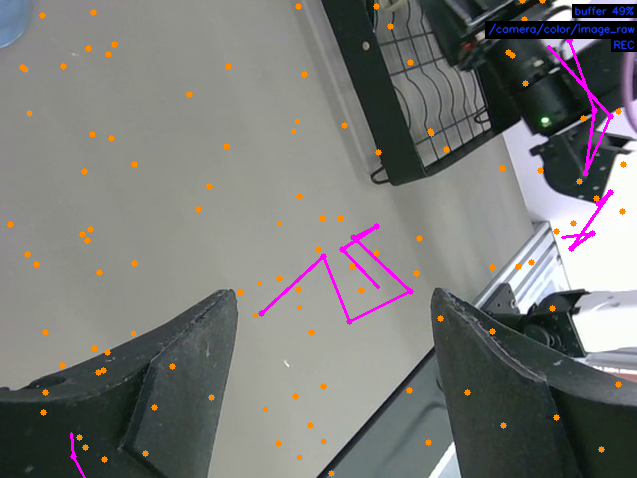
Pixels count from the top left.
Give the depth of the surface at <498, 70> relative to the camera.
465 millimeters

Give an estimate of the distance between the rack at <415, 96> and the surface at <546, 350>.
550 millimeters

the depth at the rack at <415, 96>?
591 millimeters

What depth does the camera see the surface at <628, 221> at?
740 millimeters

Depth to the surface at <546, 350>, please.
91 millimeters

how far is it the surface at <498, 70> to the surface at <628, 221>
464 millimeters

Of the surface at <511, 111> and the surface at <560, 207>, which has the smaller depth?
the surface at <511, 111>

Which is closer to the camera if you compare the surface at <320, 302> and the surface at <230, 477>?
the surface at <230, 477>

